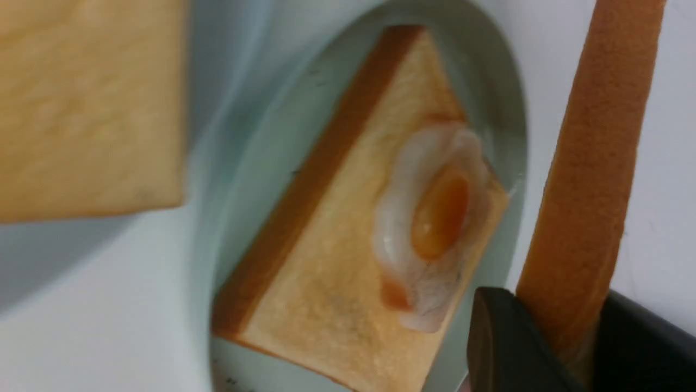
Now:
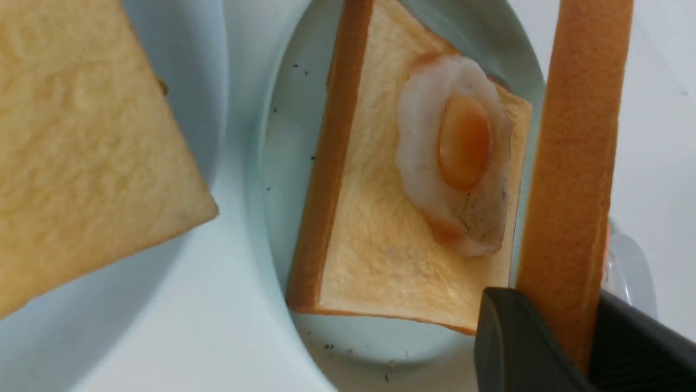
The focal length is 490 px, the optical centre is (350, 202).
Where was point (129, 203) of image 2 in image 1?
[89, 157]
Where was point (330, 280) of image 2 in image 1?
[266, 310]
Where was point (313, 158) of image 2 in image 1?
[295, 172]
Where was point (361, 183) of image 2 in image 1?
[334, 218]
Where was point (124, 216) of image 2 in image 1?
[77, 170]
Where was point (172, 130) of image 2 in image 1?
[174, 91]
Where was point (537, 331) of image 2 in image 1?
on the gripper
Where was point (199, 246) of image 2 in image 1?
[137, 225]
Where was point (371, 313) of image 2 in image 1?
[293, 358]
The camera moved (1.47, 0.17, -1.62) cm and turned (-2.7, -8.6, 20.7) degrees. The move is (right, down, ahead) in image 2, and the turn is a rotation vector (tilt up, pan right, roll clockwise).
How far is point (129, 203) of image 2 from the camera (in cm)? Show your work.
Match in image 1: (89, 157)
Lens distortion: small
Without the rotation = (89, 157) rotated by (2.7, 8.6, -20.7) degrees = (172, 214)
Disparity in x = 172 - 129 = 43 px
Pixels from centre = 172 - 350 = -178 px
Depth = (focal length × move right - pixels from centre × move ahead) / disparity = (490 × 1.47 - (-178) × (-1.62)) / 43 = (720.3 - 288.36) / 43 = 431.94 / 43 = 10.0 cm
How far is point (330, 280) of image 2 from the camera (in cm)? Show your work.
Match in image 1: (266, 310)
Lens distortion: small
Without the rotation = (266, 310) rotated by (2.7, 8.6, -20.7) degrees = (378, 295)
Disparity in x = 378 - 330 = 48 px
Pixels from centre = 378 - 350 = 28 px
Depth = (focal length × move right - pixels from centre × move ahead) / disparity = (490 × 1.47 - 28 × (-1.62)) / 48 = (720.3 - (-45.36)) / 48 = 765.66 / 48 = 16.0 cm
